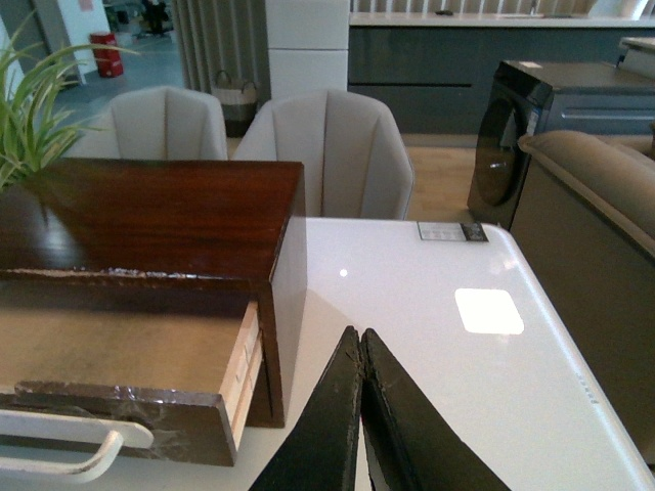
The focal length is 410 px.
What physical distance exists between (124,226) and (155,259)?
0.251ft

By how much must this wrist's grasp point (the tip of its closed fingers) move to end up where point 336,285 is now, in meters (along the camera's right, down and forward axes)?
(0.007, 0.038, 0.597)

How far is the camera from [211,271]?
0.341 m

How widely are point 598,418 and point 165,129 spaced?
1.086 metres

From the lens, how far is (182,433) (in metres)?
0.266

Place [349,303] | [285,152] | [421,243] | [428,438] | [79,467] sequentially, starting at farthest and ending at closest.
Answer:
[285,152] → [421,243] → [349,303] → [79,467] → [428,438]

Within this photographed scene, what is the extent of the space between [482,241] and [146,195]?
2.065 feet

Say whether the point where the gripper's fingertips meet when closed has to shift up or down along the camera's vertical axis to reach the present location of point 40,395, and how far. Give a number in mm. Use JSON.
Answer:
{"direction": "down", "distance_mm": 71}

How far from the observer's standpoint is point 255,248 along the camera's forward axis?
372 mm

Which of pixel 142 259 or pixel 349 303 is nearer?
pixel 142 259

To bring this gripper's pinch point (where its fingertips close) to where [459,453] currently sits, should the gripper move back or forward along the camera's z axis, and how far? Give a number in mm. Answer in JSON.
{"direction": "back", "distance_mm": 38}

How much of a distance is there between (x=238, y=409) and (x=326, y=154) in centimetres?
90.3

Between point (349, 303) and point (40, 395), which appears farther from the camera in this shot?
point (349, 303)

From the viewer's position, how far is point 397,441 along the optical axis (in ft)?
0.215

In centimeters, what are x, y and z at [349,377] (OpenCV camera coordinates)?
(0.4, 2.5, 7.8)

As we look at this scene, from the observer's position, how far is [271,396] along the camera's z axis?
42.2cm

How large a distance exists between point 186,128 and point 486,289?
2.690ft

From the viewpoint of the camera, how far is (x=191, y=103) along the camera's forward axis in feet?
3.379

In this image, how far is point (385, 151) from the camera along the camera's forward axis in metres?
1.059

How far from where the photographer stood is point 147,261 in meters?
0.353

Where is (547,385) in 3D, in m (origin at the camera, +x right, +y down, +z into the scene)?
(0.290, 0.179, 0.534)

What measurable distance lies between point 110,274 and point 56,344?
0.108 m

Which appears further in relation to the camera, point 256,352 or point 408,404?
point 256,352

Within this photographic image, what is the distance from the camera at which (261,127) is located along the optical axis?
1020 millimetres

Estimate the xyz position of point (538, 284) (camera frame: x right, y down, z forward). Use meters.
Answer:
(0.372, 0.061, 0.713)

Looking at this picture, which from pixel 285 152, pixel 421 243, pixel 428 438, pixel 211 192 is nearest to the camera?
pixel 428 438

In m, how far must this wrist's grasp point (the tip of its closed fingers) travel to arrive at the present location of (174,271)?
0.276
